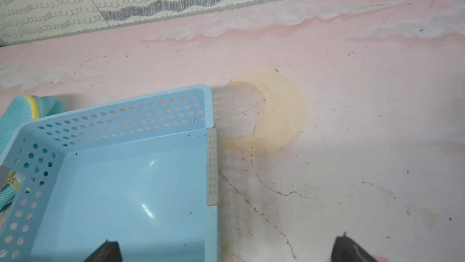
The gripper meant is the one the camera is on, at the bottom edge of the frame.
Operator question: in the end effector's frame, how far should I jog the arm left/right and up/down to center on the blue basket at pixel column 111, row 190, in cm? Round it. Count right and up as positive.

[-17, -15]

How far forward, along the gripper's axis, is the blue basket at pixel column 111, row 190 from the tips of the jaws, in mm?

198

